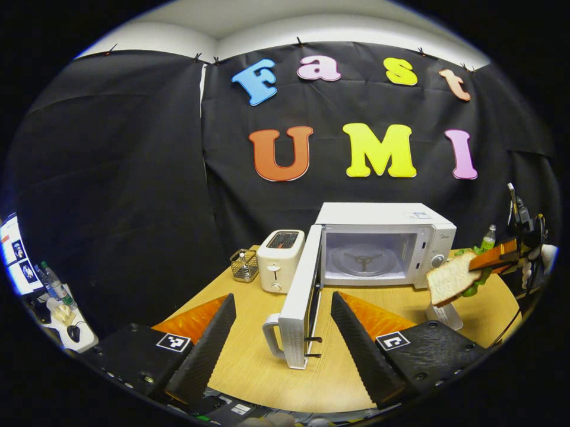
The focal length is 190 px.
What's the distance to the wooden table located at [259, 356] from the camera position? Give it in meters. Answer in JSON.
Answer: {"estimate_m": 0.298}
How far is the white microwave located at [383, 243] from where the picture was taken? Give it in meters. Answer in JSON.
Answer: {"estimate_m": 0.629}
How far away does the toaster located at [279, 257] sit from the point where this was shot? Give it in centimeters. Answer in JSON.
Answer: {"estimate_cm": 49.1}
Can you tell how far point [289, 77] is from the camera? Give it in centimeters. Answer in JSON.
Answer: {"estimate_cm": 73.4}
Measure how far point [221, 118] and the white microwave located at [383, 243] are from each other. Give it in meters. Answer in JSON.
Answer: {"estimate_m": 1.004}
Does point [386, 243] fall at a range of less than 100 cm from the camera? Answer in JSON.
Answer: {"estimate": true}
